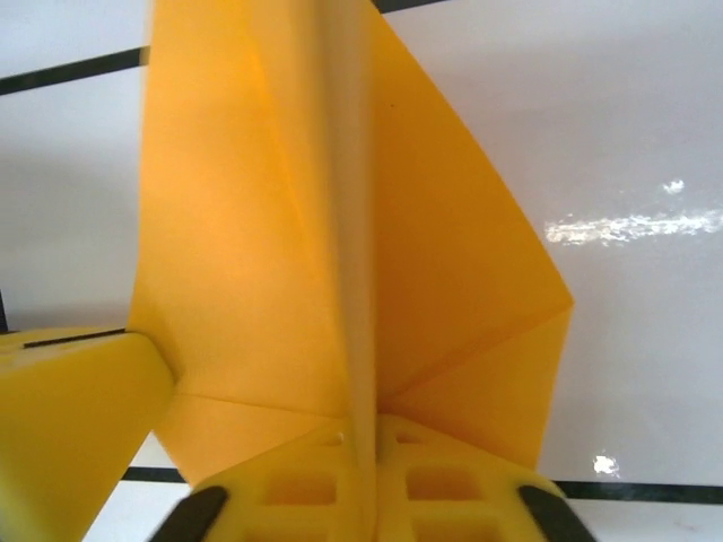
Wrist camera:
Which of the spot at <36, 237> and the spot at <494, 191> is at the front, depth-wise?
=> the spot at <494, 191>
Estimate how far from the lens the spot at <393, 262> is. (Unit: mm)
=> approximately 93 mm
depth of the spot at <284, 81>
(Unit: mm)
=> approximately 91 mm
How long would a straight line from the spot at <36, 237> to the spot at <284, 81> be (mm)?
=> approximately 77 mm
the spot at <667, 157> further than 100 mm from cam
(yes/no)
=> no
What is the distance between the camera and the spot at <481, 429> (mm)?
=> approximately 94 mm
